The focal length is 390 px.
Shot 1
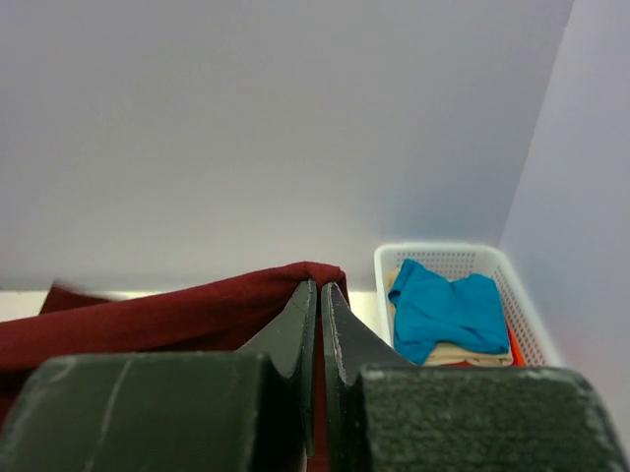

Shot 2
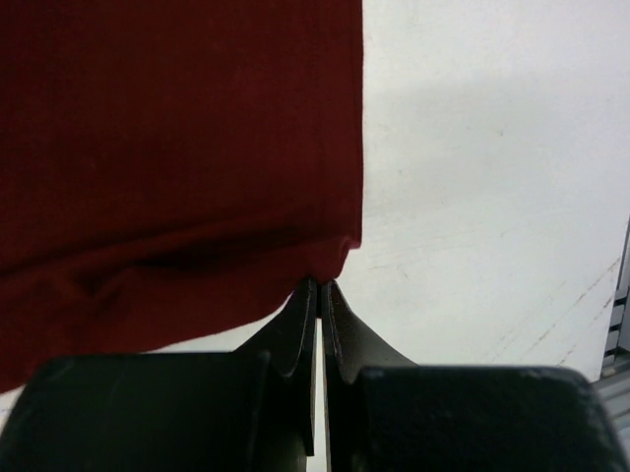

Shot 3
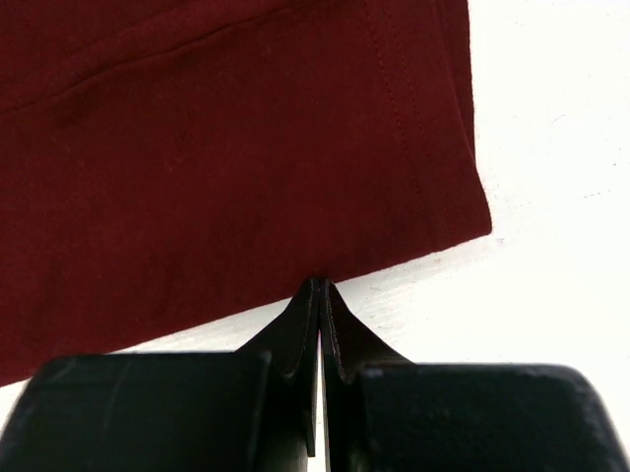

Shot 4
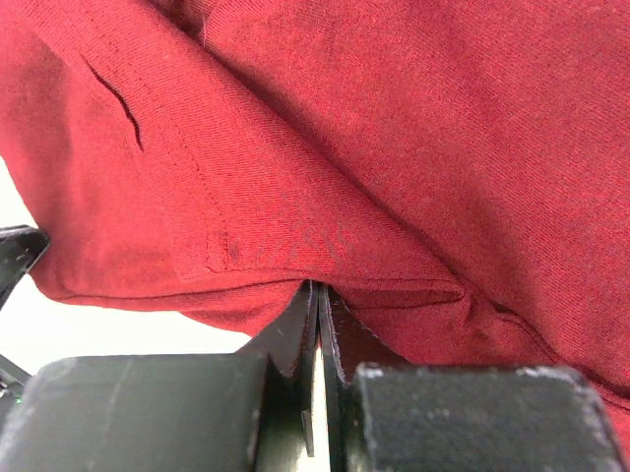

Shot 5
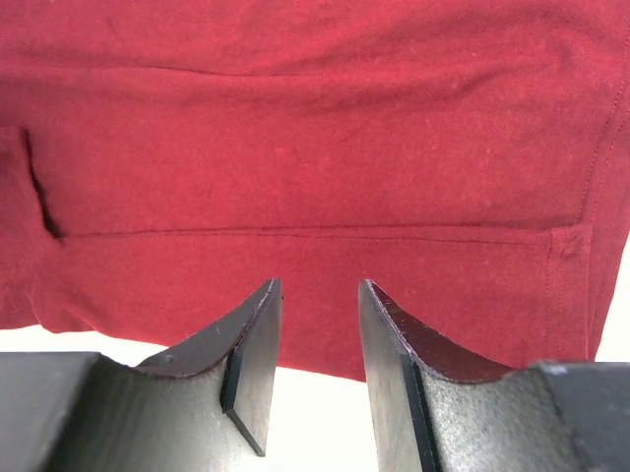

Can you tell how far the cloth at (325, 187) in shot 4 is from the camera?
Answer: ~11.4 centimetres
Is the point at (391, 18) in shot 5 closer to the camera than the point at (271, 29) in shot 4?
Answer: Nope
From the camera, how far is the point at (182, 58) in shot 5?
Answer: ~27.0 centimetres
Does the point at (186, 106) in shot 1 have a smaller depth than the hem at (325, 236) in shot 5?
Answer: Nope
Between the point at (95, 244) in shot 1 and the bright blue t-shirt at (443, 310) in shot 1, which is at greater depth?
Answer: The point at (95, 244) in shot 1
